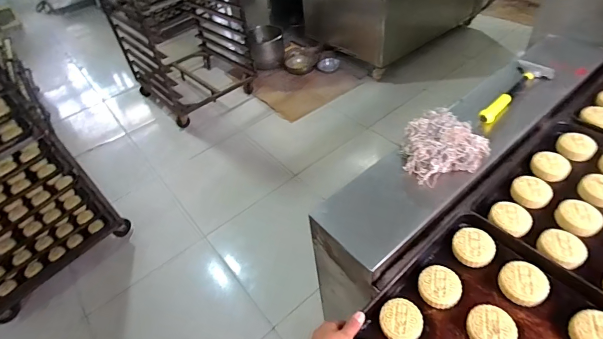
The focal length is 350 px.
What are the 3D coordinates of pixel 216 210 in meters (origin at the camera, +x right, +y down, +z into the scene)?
(-0.466, 0.220, 1.936)

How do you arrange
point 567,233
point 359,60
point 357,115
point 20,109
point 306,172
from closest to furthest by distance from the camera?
1. point 567,233
2. point 20,109
3. point 306,172
4. point 357,115
5. point 359,60

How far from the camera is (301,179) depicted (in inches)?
81.34

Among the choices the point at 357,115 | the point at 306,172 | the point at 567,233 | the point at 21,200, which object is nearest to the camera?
the point at 567,233

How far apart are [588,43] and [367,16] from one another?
167.3cm

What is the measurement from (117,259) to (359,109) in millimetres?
1670

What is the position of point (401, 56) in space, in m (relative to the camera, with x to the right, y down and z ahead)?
(0.744, -0.853, 2.598)

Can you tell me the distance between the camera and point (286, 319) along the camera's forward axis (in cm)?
149.7

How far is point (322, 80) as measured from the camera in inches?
104.74

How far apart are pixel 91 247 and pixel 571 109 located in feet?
6.291

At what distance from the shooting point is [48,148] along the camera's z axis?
137.4 cm

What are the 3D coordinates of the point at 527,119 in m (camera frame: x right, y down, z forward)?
(0.551, -0.123, 0.854)

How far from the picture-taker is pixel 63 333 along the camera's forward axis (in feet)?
4.703

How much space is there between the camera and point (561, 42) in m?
1.058

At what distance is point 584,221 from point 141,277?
1.686 meters

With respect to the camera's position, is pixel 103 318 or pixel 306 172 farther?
pixel 306 172

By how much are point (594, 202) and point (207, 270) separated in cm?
150.9

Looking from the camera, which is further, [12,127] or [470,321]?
[12,127]

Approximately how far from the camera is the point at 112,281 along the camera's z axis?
1678 mm

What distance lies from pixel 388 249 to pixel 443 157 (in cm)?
23.9

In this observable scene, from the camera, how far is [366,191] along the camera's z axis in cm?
76.1

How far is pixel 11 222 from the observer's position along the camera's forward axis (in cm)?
138.8

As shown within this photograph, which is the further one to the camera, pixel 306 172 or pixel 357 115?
pixel 357 115
